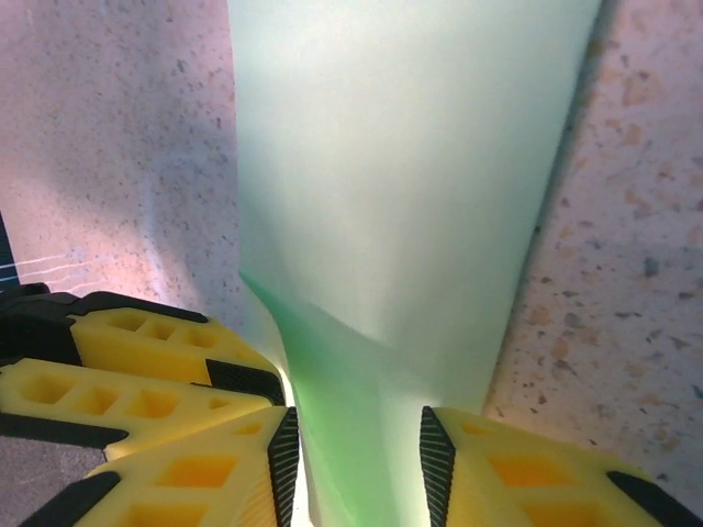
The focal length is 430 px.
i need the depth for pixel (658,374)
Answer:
2.8 in
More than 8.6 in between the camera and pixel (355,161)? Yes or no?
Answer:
no
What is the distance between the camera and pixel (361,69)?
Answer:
3.9 in
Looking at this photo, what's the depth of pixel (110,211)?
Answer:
9.6 in
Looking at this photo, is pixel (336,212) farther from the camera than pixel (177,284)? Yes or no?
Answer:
no
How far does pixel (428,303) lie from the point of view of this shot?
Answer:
4.0 in
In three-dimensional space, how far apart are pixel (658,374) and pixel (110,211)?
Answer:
10.3 in
